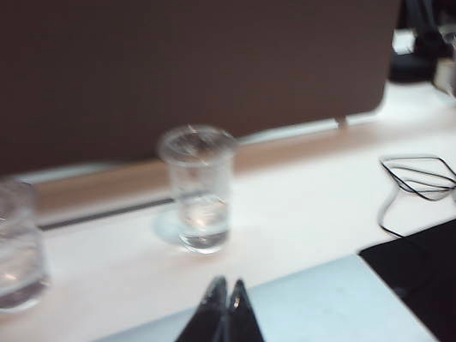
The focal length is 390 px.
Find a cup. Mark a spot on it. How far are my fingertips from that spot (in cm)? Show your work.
Where the fingertips would meet: at (229, 293), depth ≈ 9.5 cm
Cup: at (198, 153), depth ≈ 46.3 cm
Ahead = object depth − fingertip depth = 46.3 − 9.5 = 36.8 cm
Right of the fingertips ≈ -7.4 cm
Down from the fingertips ≈ -1.9 cm
Distance = √(ahead² + right² + down²) = √(36.8² + (-7.4)² + (-1.9)²) = 37.6 cm
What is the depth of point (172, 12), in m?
0.61
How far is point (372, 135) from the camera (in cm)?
83.0
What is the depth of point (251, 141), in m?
0.81
